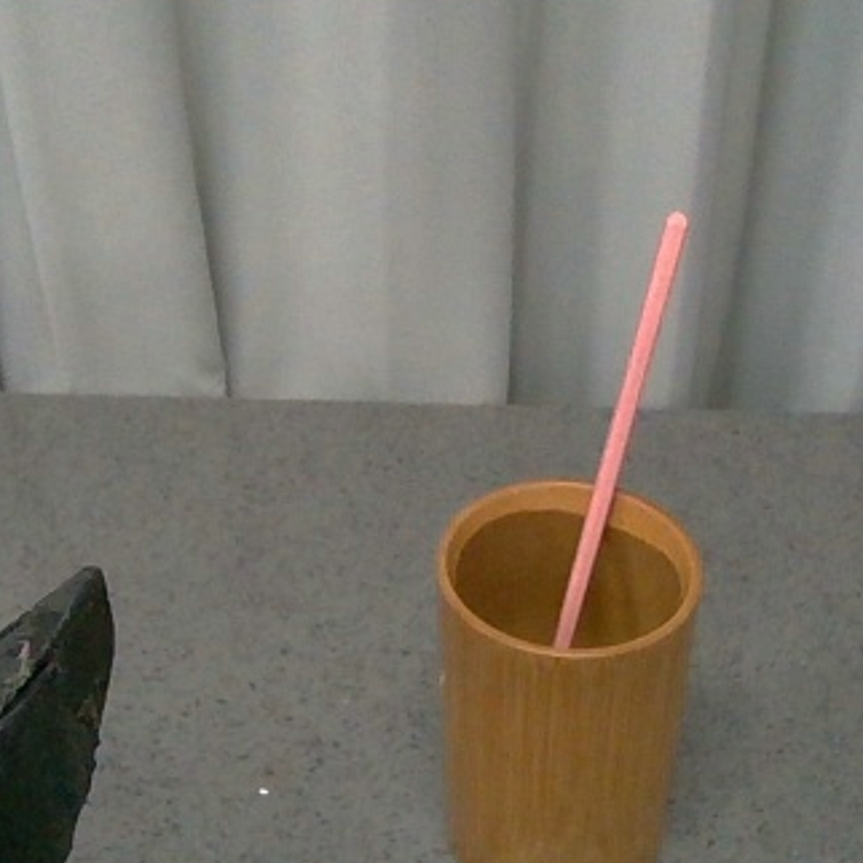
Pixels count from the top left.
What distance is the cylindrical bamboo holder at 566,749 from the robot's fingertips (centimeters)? 24.3 centimeters
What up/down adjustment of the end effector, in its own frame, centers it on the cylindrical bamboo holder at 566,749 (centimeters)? 19.4 centimeters down
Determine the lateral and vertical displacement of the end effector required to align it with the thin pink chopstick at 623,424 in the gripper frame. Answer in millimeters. 51 millimeters right, 127 millimeters down
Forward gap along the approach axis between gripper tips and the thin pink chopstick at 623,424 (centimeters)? 22.1 centimeters
